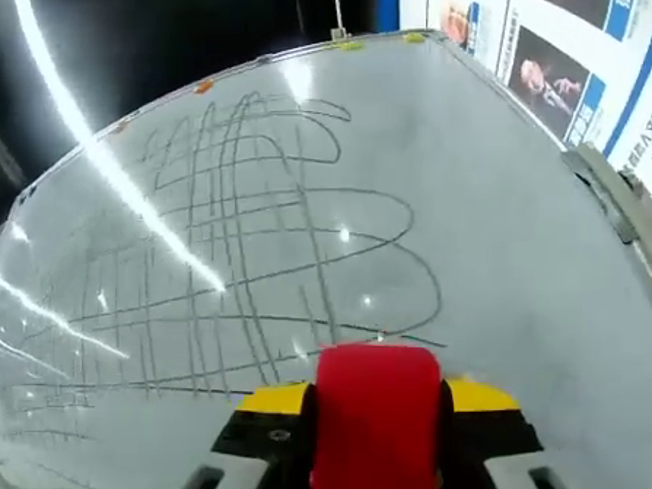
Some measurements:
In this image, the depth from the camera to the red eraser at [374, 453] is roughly 0.086 meters.
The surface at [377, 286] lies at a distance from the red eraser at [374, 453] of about 0.085 meters.
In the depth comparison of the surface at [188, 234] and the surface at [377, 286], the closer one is the surface at [377, 286].
